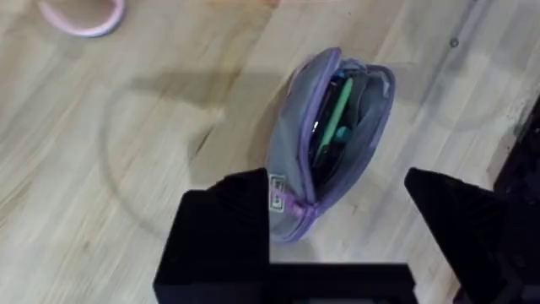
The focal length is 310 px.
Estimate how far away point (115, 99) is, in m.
0.343
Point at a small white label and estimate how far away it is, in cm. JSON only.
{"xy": [276, 180], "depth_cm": 32.8}
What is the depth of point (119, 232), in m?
0.353
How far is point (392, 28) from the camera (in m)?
0.395
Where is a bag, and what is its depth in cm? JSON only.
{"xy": [302, 198], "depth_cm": 29.6}
